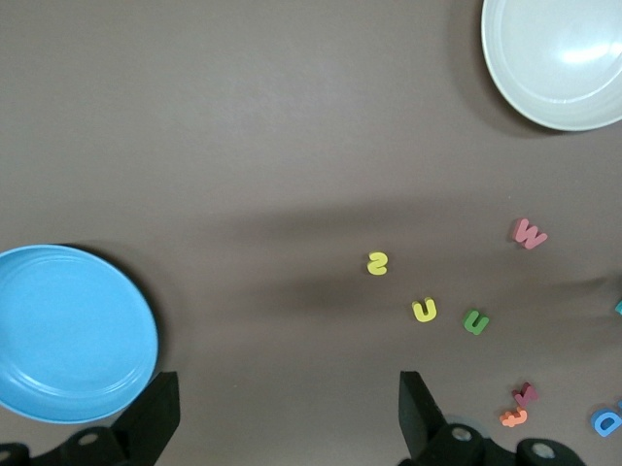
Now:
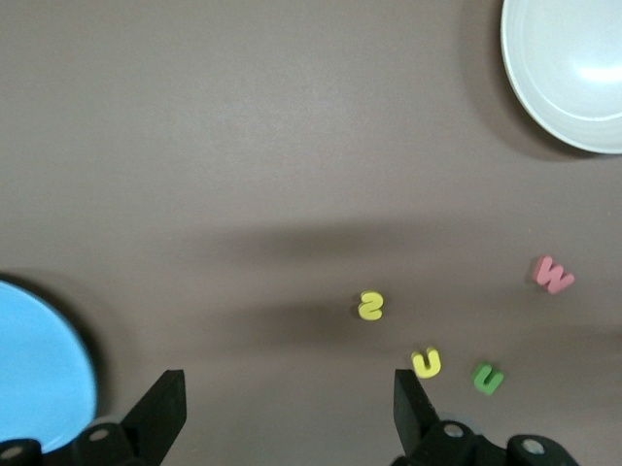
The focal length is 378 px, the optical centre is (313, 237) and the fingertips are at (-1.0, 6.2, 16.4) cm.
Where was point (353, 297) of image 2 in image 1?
[362, 257]
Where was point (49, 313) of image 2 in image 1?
[120, 277]
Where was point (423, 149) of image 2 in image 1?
[418, 131]
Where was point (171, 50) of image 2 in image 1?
[206, 55]
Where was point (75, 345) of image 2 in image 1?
[140, 304]
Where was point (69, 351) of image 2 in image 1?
[136, 309]
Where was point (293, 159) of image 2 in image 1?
[310, 143]
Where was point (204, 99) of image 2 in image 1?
[235, 95]
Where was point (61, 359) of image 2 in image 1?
[130, 315]
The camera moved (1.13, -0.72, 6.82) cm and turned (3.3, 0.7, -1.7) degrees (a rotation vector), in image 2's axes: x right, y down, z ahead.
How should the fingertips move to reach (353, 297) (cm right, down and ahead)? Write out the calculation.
In image 1: (362, 257)
Lens distortion: small
With the camera's turn undone = (362, 257) rotated by (-3.3, -0.7, 1.7) degrees = (357, 280)
Shift in y = 280 - 297 = -17 px
Pixels from centre = 280 - 237 = 43 px
Depth = (focal length × move down - pixels from centre × move ahead) / shift = (378 × (-0.72) - 43 × 6.82) / (-17) = (-272.16 - 293.26) / (-17) = -565.42 / (-17) = 33.3 cm
Right of the camera = (x - centre x) × depth / focal length = (353 - 313) × 33.3 / 378 = 3.5 cm
Down from the camera = (y - centre y) × depth / focal length = (297 - 237) × 33.3 / 378 = 5.3 cm
From the fingertips = (right, down, depth) - fingertips = (3.5, 5.3, 33.3) - (-1.0, 6.2, 16.4) = (4.5, -0.9, 16.9) cm
Between the fingers? no
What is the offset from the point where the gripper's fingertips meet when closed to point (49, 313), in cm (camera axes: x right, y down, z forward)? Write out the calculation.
In image 1: (120, 277)
Lens distortion: small
With the camera's turn undone = (120, 277) rotated by (-3.3, -0.7, 1.7) degrees = (111, 294)
Shift in x = 111 - 49 = 62 px
Pixels from centre = 111 - 313 = -202 px
Depth = (focal length × move right - pixels from centre × move ahead) / shift = (378 × 1.13 - (-202) × 6.82) / 62 = (427.14 - (-1377.64)) / 62 = 1804.78 / 62 = 29.1 cm
Right of the camera ≈ -20.6 cm
Down from the camera ≈ 5.9 cm
From the fingertips = (right, down, depth) - fingertips = (-20.6, 5.9, 29.1) - (-1.0, 6.2, 16.4) = (-19.6, -0.3, 12.7) cm
Between the fingers? no
